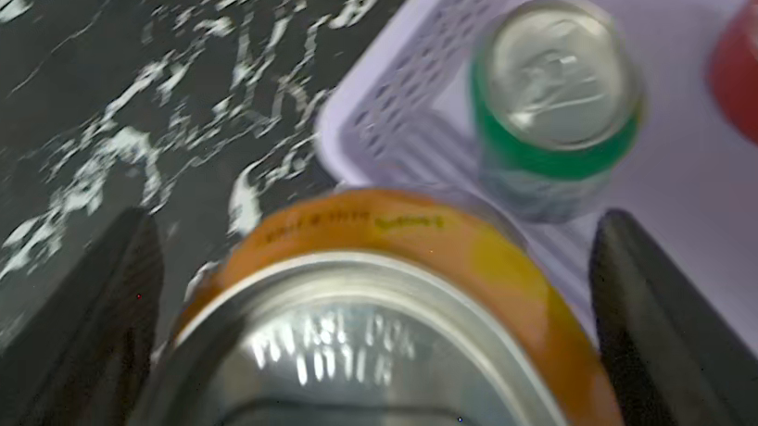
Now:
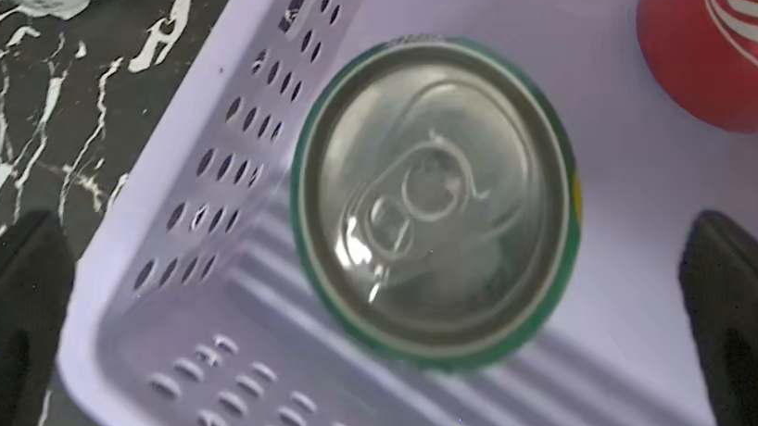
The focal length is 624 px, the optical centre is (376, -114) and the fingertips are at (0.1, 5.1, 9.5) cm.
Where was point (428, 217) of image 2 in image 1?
[553, 83]
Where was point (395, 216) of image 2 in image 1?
[534, 79]
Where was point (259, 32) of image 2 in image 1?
out of view
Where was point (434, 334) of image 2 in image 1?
[549, 141]
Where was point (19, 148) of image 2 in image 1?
[254, 59]
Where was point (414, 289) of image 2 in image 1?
[540, 119]
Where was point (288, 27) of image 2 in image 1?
[457, 4]
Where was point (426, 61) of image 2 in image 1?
[562, 9]
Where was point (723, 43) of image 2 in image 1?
out of view
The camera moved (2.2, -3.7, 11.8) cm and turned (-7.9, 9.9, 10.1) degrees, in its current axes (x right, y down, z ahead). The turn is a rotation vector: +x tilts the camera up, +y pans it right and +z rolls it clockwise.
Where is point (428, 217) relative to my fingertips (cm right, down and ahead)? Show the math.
Same point in image 1: (553, 83)
Lens distortion: small
With the camera's turn undone = (553, 83) rotated by (7.9, -9.9, -10.1) degrees = (460, -36)
Parallax in y = -36 − 217 = -253 px
Pixels from centre = -36 − (-114) = 78 px
Depth = (focal length × move down − pixels from centre × move ahead) / parallax = (624 × (-3.7) − 78 × 11.8) / (-253) = (-2308.8 − 920.4) / (-253) = -3229.2 / (-253) = 12.8 cm
Right of the camera ≈ 1.1 cm
Down from the camera ≈ 6.3 cm
From the fingertips = (right, down, depth) − fingertips = (1.1, 6.3, 12.8) − (0.1, 5.1, 9.5) = (1.0, 1.2, 3.3) cm
Between the fingers? no
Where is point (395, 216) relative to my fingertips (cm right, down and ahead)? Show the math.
Same point in image 1: (534, 79)
Lens distortion: small
With the camera's turn undone = (534, 79) rotated by (7.9, -9.9, -10.1) degrees = (442, -36)
Parallax in y = -36 − 216 = -252 px
Pixels from centre = -36 − (-114) = 78 px
Depth = (focal length × move down − pixels from centre × move ahead) / parallax = (624 × (-3.7) − 78 × 11.8) / (-252) = (-2308.8 − 920.4) / (-252) = -3229.2 / (-252) = 12.8 cm
Right of the camera ≈ 0.4 cm
Down from the camera ≈ 6.3 cm
From the fingertips = (right, down, depth) − fingertips = (0.4, 6.3, 12.8) − (0.1, 5.1, 9.5) = (0.3, 1.2, 3.3) cm
Between the fingers? no
